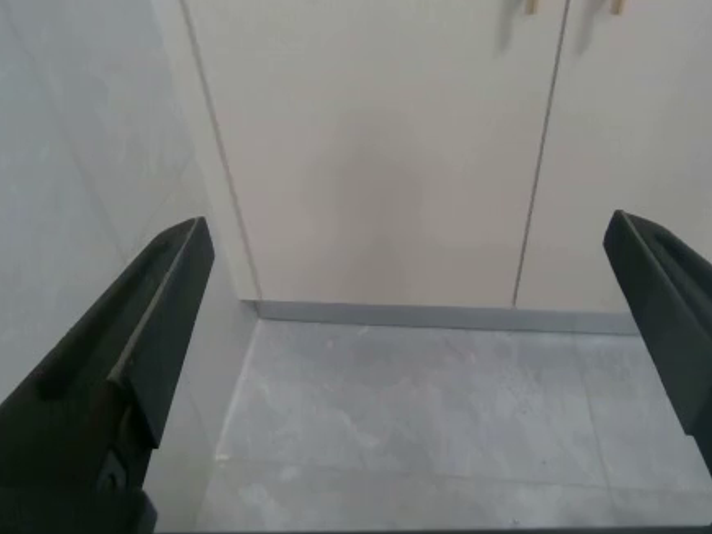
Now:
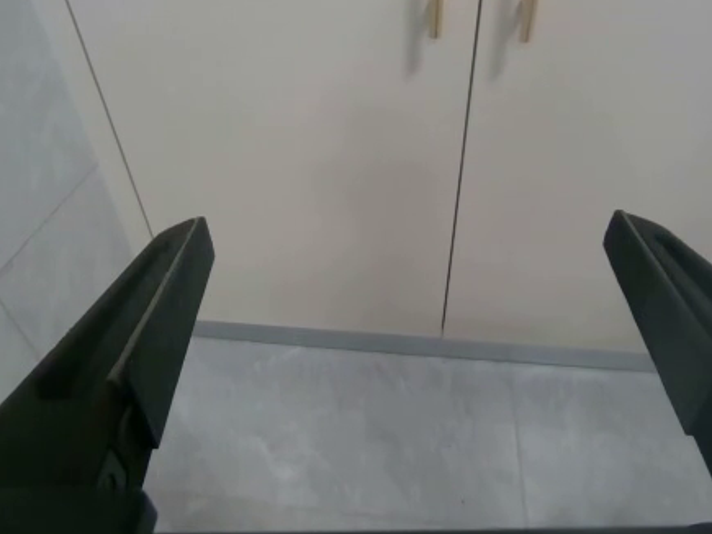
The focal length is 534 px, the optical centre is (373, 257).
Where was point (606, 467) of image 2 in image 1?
[678, 428]
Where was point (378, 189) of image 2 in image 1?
[463, 162]
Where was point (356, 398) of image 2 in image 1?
[429, 372]
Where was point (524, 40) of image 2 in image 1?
[615, 11]
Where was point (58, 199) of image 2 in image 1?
[168, 180]
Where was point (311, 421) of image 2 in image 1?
[389, 394]
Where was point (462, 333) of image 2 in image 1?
[532, 304]
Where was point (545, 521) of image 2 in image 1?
[625, 479]
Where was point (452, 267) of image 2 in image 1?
[528, 238]
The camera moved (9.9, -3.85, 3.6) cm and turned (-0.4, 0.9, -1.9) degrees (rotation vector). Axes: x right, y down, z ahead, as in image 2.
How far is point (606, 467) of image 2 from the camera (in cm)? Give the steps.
Match in image 1: (678, 428)
Lens distortion: small
Corrected for the turn = (678, 428) rotated by (0.4, -0.9, 1.9) degrees = (661, 432)
Shift in x = 661 − 606 = 55 px
Pixels from centre = 661 − 373 = 288 px
Depth = (focal length × move right − pixels from centre × move ahead) / shift = (534 × 9.9 − 288 × 3.6) / 55 = (5286.6 − 1036.8) / 55 = 4249.8 / 55 = 77.3 cm
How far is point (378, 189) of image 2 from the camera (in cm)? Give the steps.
Match in image 1: (463, 162)
Lens distortion: small
Corrected for the turn = (463, 162) rotated by (0.4, -0.9, 1.9) degrees = (458, 161)
Shift in x = 458 − 378 = 80 px
Pixels from centre = 458 − 373 = 85 px
Depth = (focal length × move right − pixels from centre × move ahead) / shift = (534 × 9.9 − 85 × 3.6) / 80 = (5286.6 − 306) / 80 = 4980.6 / 80 = 62.3 cm
